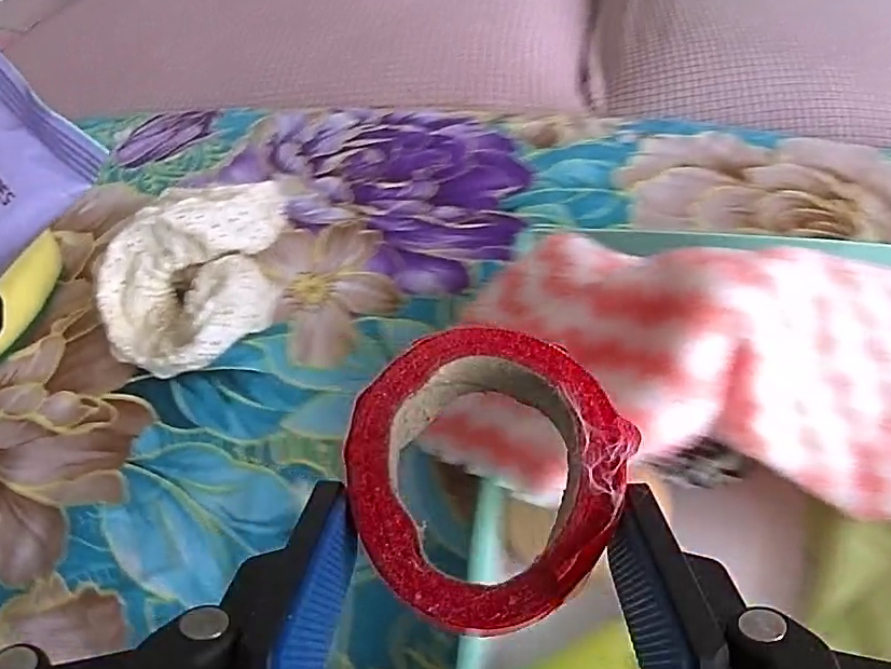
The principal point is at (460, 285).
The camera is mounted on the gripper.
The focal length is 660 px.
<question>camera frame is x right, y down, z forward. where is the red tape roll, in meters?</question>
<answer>[-0.004, 0.008, 0.127]</answer>
